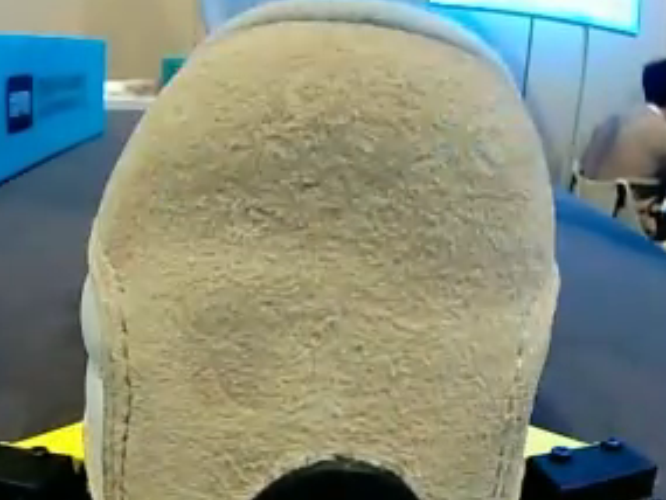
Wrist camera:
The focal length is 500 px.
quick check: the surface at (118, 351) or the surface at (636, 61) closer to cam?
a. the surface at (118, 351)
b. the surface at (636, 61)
a. the surface at (118, 351)
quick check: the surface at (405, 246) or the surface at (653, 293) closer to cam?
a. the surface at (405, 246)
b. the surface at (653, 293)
a. the surface at (405, 246)
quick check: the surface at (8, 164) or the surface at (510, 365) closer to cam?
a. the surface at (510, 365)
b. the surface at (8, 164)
a. the surface at (510, 365)
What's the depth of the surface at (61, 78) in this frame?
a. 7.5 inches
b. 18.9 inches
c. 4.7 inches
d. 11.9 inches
b. 18.9 inches
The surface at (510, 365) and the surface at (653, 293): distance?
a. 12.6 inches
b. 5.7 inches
a. 12.6 inches
